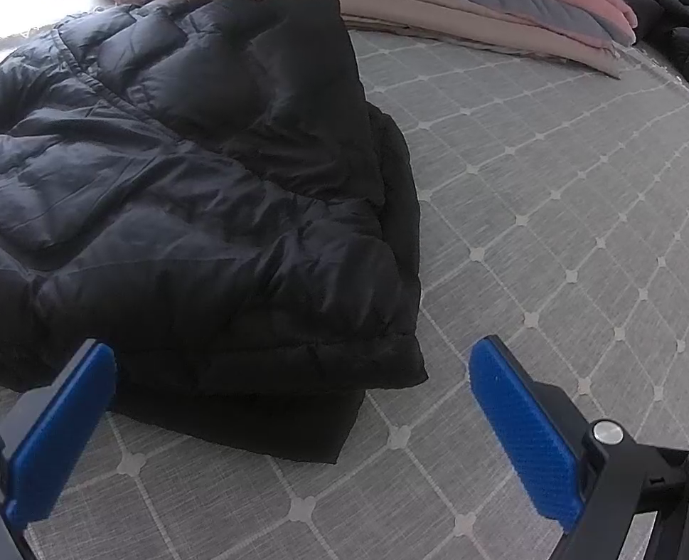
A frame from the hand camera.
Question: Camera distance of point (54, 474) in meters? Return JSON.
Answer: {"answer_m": 0.073}

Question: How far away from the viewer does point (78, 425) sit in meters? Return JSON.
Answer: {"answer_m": 0.086}

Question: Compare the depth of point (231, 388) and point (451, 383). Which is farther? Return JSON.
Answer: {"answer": "point (451, 383)"}

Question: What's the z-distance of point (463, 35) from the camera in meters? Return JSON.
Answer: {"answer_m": 0.541}

